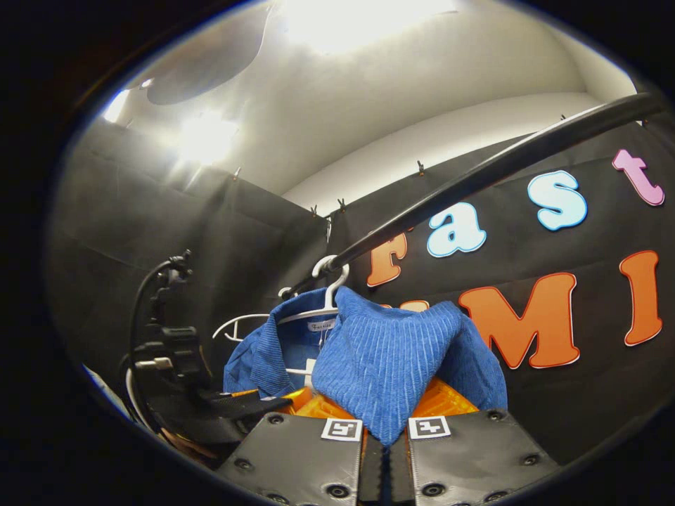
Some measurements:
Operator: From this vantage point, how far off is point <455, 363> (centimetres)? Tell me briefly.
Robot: Depth: 10.3 centimetres.
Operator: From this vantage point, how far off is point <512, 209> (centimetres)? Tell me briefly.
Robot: Depth: 56.9 centimetres.
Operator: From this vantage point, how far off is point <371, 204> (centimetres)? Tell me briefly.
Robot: Depth: 121.2 centimetres.
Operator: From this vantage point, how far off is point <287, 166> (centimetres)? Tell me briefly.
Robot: Depth: 243.1 centimetres.
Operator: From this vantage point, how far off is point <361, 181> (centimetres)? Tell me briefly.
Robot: Depth: 156.7 centimetres.
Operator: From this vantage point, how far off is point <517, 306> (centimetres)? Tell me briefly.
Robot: Depth: 46.5 centimetres.
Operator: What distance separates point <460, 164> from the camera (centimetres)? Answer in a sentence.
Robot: The camera is 83.2 centimetres from point <460, 164>.
